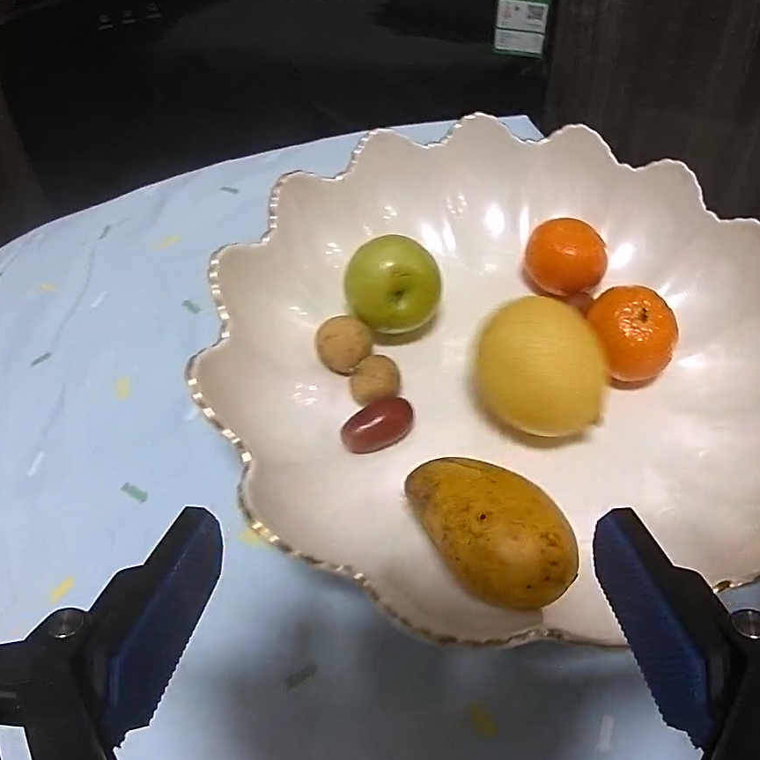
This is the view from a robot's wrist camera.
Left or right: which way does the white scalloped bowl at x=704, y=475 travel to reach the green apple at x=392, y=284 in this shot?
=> Left
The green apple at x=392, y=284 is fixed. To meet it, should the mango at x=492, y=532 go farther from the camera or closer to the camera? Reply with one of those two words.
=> Farther
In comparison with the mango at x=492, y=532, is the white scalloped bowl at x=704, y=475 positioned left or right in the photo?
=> Right
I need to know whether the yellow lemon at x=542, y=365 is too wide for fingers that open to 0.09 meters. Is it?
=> No
